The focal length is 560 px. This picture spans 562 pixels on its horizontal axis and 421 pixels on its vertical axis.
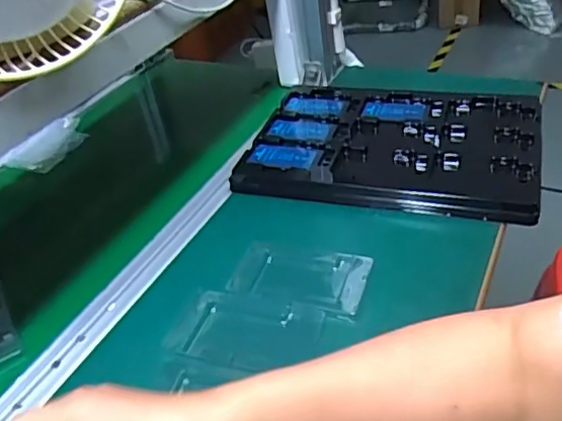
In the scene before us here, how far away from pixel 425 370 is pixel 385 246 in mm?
213

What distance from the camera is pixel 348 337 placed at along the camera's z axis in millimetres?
478

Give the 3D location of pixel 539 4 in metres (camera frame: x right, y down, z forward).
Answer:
(1.073, -0.857, 2.306)

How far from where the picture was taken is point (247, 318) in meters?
0.507

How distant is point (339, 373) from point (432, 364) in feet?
0.192

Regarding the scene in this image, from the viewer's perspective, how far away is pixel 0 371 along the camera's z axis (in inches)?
19.80

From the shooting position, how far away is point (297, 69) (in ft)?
2.799

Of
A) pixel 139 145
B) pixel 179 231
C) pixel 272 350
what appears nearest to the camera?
pixel 272 350

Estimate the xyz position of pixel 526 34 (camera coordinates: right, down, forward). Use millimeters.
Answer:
(1062, -761, 2407)

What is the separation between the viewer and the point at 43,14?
0.434m

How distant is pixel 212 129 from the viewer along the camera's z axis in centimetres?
108.3

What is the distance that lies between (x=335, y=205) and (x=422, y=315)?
0.168 m

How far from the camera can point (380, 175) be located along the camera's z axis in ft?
2.143

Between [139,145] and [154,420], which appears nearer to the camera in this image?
[154,420]

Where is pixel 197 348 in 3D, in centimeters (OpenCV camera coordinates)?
(-7.0, 11.7, 48.0)

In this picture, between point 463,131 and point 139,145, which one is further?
point 139,145

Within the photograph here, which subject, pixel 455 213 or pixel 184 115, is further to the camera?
pixel 184 115

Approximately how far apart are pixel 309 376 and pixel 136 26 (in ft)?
1.191

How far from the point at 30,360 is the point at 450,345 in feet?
1.231

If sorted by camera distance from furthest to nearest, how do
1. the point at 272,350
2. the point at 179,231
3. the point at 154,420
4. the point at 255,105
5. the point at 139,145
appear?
the point at 139,145 > the point at 255,105 > the point at 179,231 > the point at 272,350 > the point at 154,420

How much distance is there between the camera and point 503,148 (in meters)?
0.634

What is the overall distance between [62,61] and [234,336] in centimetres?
26.0

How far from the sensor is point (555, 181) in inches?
72.52
